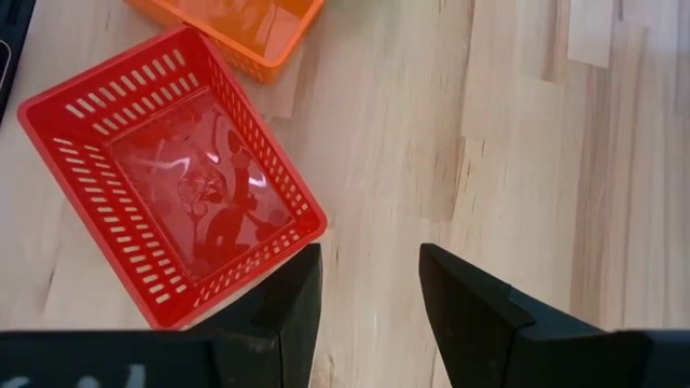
(1) By how much should the gripper move forward to bring its tips level with the red basket @ (173, 171) (centimeters)? Digits only.
Solution: 14
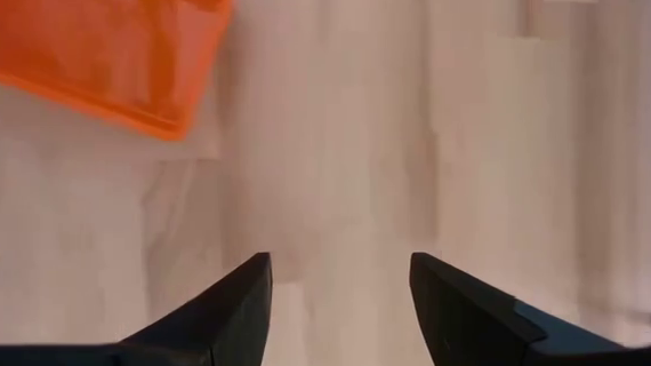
(2) By how much should the gripper move forward to bring its tips level with the orange basket @ (98, 52) (centimeters)? Digits only.
Solution: 13
